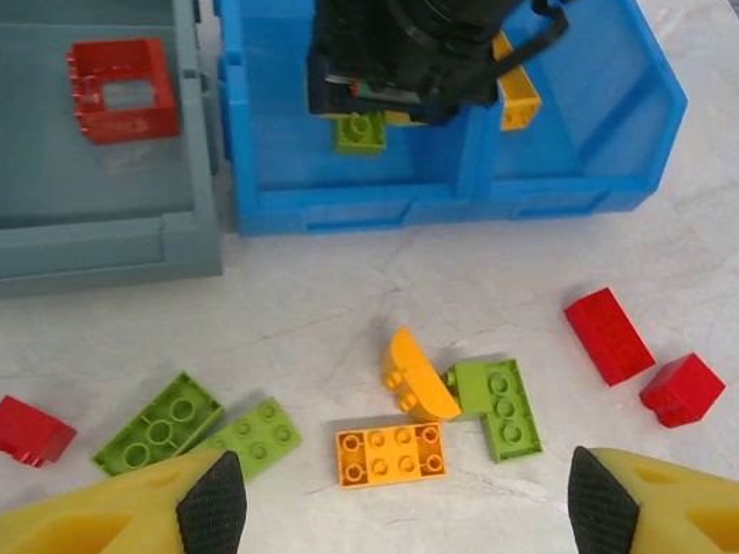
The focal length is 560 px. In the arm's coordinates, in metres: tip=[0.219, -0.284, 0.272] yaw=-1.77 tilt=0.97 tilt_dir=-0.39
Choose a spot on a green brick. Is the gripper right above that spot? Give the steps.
Green brick: at (263, 435)
Spot straight below the gripper: (284, 539)
Error right in the image ≈ -0.018 m
Error up in the image ≈ 0.053 m
Image right, in the arm's axes = (cos(yaw), sin(yaw)) = (cos(-1.77), sin(-1.77)) = (-0.198, -0.980)
Image up, in the arm's axes = (-sin(yaw), cos(yaw)) = (0.980, -0.198)
Move = error right × image right + error up × image up = -0.018 × (-0.198, -0.980) + 0.053 × (0.980, -0.198) = (0.056, 0.007) m
New position = tip + move = (0.219, -0.284) + (0.056, 0.007) = (0.275, -0.277) m
Length of the move = √(0.056² + 0.007²) = 0.056 m
Lined up (within 0.02 m)? 0.056 ≥ 0.02, so no
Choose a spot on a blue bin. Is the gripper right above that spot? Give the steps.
Blue bin: at (594, 153)
Spot straight below the gripper: (284, 539)
Error right in the image ≈ 0.227 m
Error up in the image ≈ 0.290 m
Image right, in the arm's axes = (cos(yaw), sin(yaw)) = (cos(-1.77), sin(-1.77)) = (-0.198, -0.980)
Image up, in the arm's axes = (-sin(yaw), cos(yaw)) = (0.980, -0.198)
Move = error right × image right + error up × image up = 0.227 × (-0.198, -0.980) + 0.290 × (0.980, -0.198) = (0.239, -0.280) m
New position = tip + move = (0.219, -0.284) + (0.239, -0.280) = (0.458, -0.564) m
Length of the move = √(0.239² + (-0.280)²) = 0.368 m
Lined up (within 0.02 m)? 0.368 ≥ 0.02, so no
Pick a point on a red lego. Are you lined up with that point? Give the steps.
Red lego: at (34, 437)
Spot straight below the gripper: (284, 539)
Error right in the image ≈ -0.130 m
Error up in the image ≈ 0.045 m
Image right, in the arm's axes = (cos(yaw), sin(yaw)) = (cos(-1.77), sin(-1.77)) = (-0.198, -0.980)
Image up, in the arm's axes = (-sin(yaw), cos(yaw)) = (0.980, -0.198)
Move = error right × image right + error up × image up = -0.130 × (-0.198, -0.980) + 0.045 × (0.980, -0.198) = (0.070, 0.118) m
New position = tip + move = (0.219, -0.284) + (0.070, 0.118) = (0.289, -0.166) m
Length of the move = √(0.070² + 0.118²) = 0.137 m
Lined up (within 0.02 m)? 0.137 ≥ 0.02, so no
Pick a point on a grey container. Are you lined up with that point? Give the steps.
Grey container: at (62, 211)
Spot straight below the gripper: (284, 539)
Error right in the image ≈ -0.160 m
Error up in the image ≈ 0.192 m
Image right, in the arm's axes = (cos(yaw), sin(yaw)) = (cos(-1.77), sin(-1.77)) = (-0.198, -0.980)
Image up, in the arm's axes = (-sin(yaw), cos(yaw)) = (0.980, -0.198)
Move = error right × image right + error up × image up = -0.160 × (-0.198, -0.980) + 0.192 × (0.980, -0.198) = (0.220, 0.119) m
New position = tip + move = (0.219, -0.284) + (0.220, 0.119) = (0.439, -0.165) m
Length of the move = √(0.220² + 0.119²) = 0.250 m
Lined up (within 0.02 m)? 0.250 ≥ 0.02, so no
